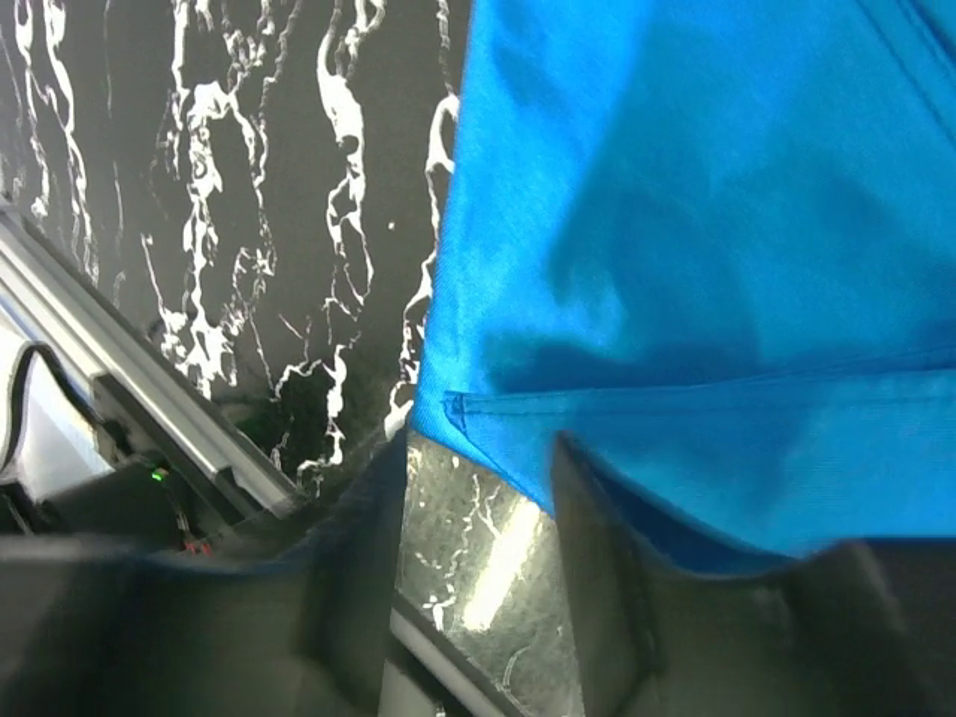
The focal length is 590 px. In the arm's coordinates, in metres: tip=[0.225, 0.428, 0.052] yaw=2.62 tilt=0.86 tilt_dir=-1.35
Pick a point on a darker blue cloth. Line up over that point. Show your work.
Darker blue cloth: at (695, 277)
Where the gripper would land: (511, 423)
Gap right in the image ≈ 0.041 m
Gap up in the image ≈ 0.042 m
Image right, in the arm's axes = (cos(yaw), sin(yaw)) = (cos(2.62), sin(2.62)) = (-0.867, 0.498)
Image up, in the arm's axes = (-sin(yaw), cos(yaw)) = (-0.498, -0.867)
Move = gap right · image right + gap up · image up = 0.041 · (-0.867, 0.498) + 0.042 · (-0.498, -0.867) = (-0.056, -0.016) m
New position = tip + move = (0.225, 0.428) + (-0.056, -0.016) = (0.169, 0.412) m
Distance to move = √((-0.056)² + (-0.016)²) = 0.058 m
Already lined up (within 0.02 m)? 0.058 ≥ 0.02, so no
